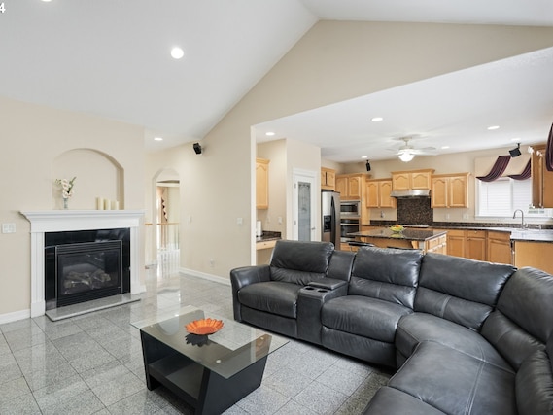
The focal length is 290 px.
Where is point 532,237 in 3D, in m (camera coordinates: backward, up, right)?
(-4.67, -0.47, 3.99)

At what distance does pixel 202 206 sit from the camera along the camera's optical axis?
6.01 meters

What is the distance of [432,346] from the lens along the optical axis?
198 centimetres

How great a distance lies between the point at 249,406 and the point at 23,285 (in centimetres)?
358

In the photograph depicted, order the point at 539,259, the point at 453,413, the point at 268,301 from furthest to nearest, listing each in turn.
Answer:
the point at 539,259 > the point at 268,301 > the point at 453,413

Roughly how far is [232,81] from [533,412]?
4.79m

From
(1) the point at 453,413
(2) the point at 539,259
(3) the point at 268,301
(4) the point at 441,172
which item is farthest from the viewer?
(4) the point at 441,172

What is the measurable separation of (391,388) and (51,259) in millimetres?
4487

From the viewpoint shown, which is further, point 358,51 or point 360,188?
point 360,188

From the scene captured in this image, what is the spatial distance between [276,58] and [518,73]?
120 inches

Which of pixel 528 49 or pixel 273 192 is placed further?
pixel 273 192

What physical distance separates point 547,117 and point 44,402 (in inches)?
269

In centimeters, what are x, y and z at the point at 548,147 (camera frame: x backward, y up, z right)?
(-396, 80, 360)

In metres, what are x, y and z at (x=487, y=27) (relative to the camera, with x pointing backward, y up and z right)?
(-2.92, 1.76, 2.06)

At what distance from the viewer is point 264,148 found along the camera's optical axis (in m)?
6.18

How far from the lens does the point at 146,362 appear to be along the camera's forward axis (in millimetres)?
2289

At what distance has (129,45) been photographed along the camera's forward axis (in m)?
3.54

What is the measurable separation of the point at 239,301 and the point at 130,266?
2386 mm

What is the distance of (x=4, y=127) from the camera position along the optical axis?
144 inches

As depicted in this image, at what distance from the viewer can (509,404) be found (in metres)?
1.47

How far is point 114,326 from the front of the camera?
355 centimetres

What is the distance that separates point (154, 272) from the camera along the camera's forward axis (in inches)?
254

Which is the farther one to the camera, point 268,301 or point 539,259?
point 539,259
